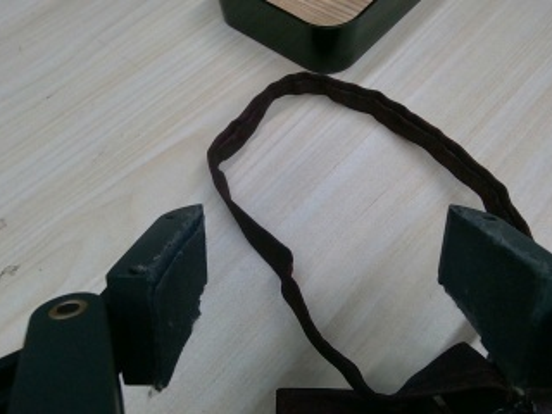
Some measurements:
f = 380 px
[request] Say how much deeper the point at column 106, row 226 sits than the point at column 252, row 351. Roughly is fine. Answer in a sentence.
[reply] Behind the point at column 252, row 351, at a greater camera distance, sits the point at column 106, row 226, by 31 mm.
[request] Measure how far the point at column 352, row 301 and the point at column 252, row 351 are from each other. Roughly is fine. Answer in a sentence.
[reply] The point at column 352, row 301 and the point at column 252, row 351 sit about 44 mm from each other.
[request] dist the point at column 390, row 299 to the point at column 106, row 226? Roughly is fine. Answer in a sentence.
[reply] As the crow flies, the point at column 390, row 299 to the point at column 106, row 226 is 130 mm.
